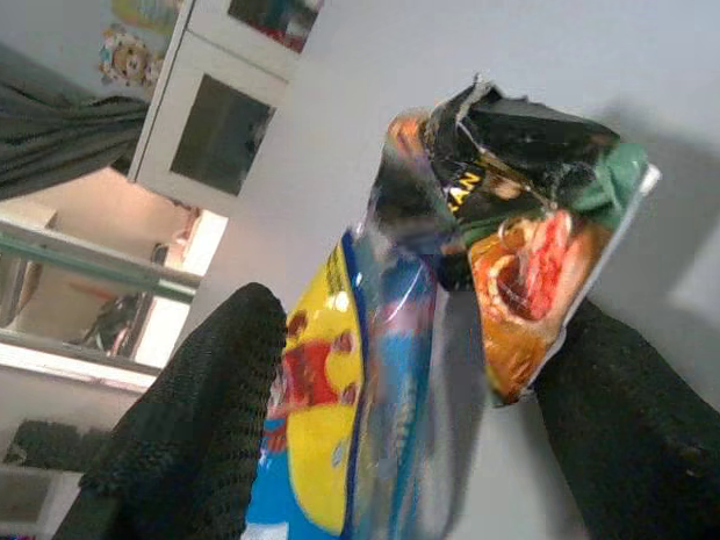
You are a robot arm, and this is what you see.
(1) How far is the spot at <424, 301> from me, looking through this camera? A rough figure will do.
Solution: 13 cm
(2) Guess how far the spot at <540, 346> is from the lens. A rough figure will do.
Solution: 7 cm
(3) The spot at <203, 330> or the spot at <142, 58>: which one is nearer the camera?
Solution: the spot at <203, 330>
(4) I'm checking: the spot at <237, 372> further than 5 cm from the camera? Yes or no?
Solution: yes
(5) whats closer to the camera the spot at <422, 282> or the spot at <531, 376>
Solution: the spot at <531, 376>
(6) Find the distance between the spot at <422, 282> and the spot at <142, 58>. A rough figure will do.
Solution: 113 cm
